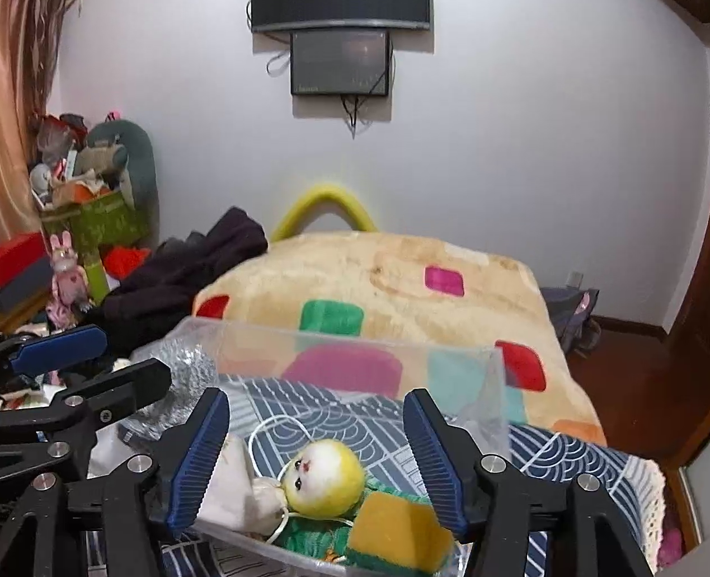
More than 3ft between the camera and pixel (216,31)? yes
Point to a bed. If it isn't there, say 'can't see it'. (567,453)
